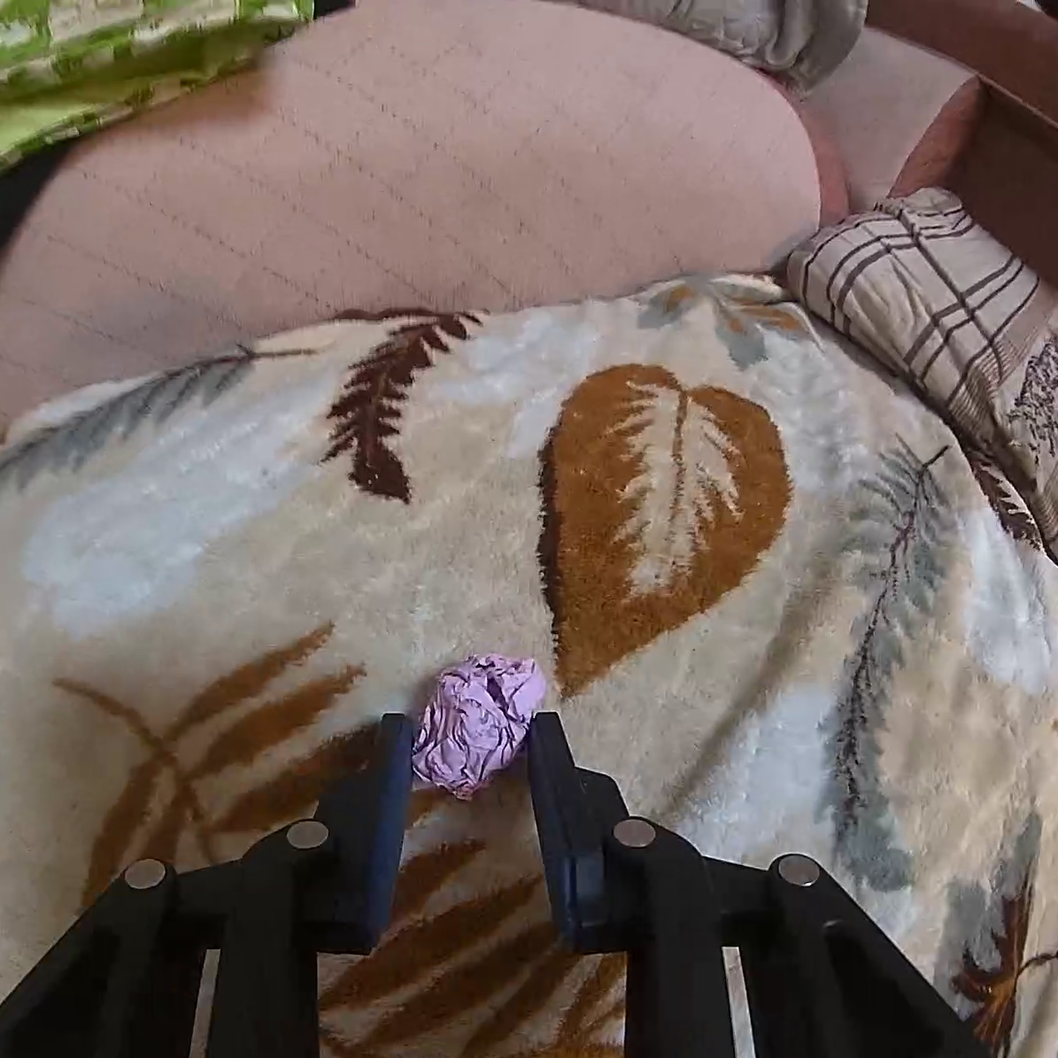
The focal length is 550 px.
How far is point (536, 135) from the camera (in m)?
0.214
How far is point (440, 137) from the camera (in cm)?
20.0
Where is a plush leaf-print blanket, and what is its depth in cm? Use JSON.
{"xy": [696, 550], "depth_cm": 17.1}
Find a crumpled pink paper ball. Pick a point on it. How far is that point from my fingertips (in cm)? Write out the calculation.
Where the fingertips would meet: pixel (470, 731), depth ≈ 13.1 cm
Crumpled pink paper ball: pixel (479, 724), depth ≈ 11.1 cm
Ahead = object depth − fingertip depth = 11.1 − 13.1 = -2.0 cm
Right of the fingertips ≈ 0.2 cm
Down from the fingertips ≈ -0.7 cm
Straight-line distance = √(ahead² + right² + down²) = √((-2.0)² + 0.2² + (-0.7)²) = 2.1 cm
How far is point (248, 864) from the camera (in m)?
0.070
